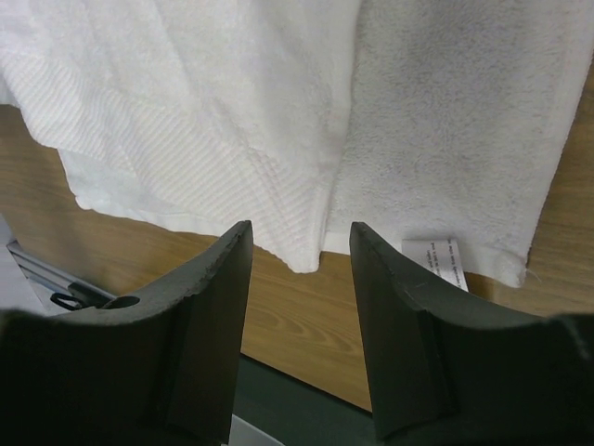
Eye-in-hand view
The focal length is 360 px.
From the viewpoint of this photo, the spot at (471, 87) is 146 millimetres away.
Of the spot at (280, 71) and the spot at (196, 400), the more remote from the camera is the spot at (280, 71).
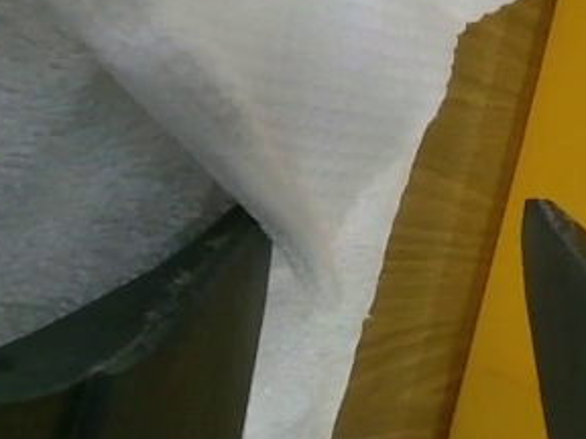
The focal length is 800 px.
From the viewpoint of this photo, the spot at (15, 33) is 112 millimetres away.
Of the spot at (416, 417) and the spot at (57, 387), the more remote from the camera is the spot at (416, 417).
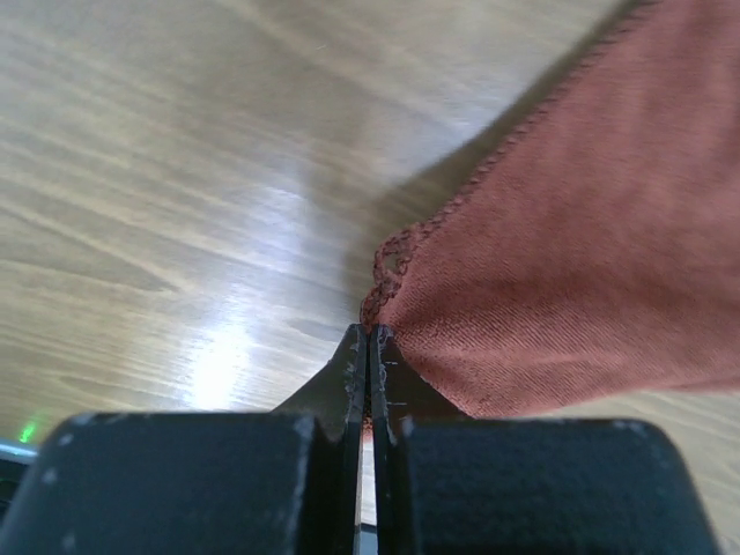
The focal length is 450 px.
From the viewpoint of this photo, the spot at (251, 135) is 158 millimetres away.
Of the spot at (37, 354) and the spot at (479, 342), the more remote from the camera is the spot at (37, 354).
